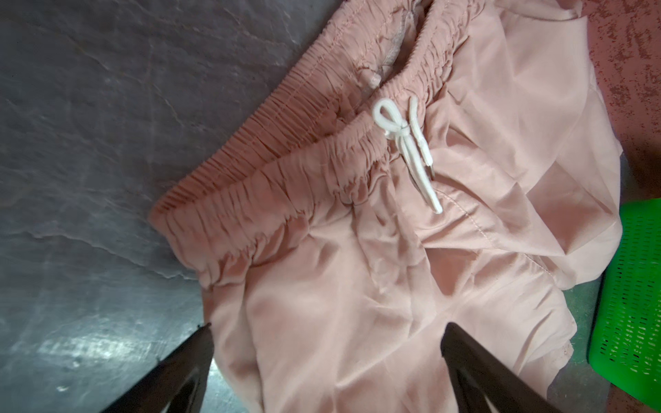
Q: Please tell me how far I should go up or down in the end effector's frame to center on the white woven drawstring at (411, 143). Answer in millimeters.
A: 52 millimeters up
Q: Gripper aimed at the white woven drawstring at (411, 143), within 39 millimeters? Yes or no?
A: No
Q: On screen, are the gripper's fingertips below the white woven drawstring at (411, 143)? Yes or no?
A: Yes
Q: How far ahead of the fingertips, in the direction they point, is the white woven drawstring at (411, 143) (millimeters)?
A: Approximately 94 millimeters
